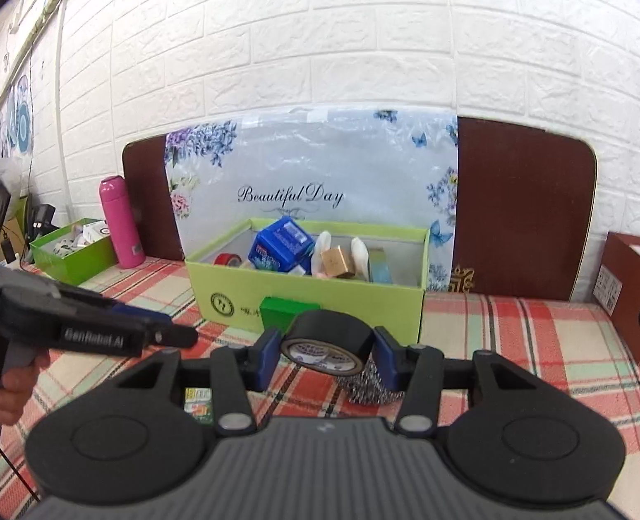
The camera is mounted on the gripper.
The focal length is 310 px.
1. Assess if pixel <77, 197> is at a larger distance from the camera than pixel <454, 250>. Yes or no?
Yes.
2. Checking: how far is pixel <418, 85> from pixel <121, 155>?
Roughly 62.6 cm.
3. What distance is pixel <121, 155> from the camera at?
Roughly 56.7 cm.
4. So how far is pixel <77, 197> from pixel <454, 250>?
Roughly 97.6 cm.
